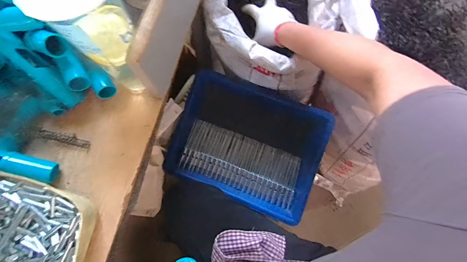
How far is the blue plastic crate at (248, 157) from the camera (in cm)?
56.3
